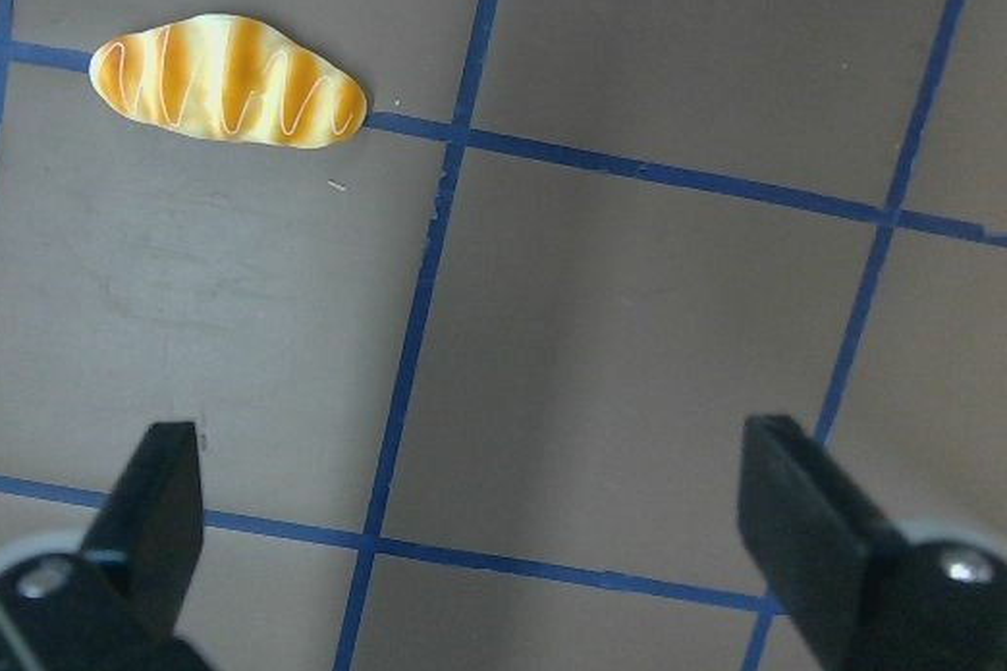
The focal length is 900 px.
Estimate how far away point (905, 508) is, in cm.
51.4
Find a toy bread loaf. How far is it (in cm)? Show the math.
Pixel: (230, 83)
Opposite edges: (91, 65), (366, 91)
Apparent size = √((366 − 91)² + (91 − 65)²) = 276 px
Real size ≈ 13.2 cm
Distance from the camera = focal length × real size / apparent size = 900 × 13.2 / 276 = 43.0 cm
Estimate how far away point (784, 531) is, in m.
0.128
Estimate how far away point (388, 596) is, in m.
0.516
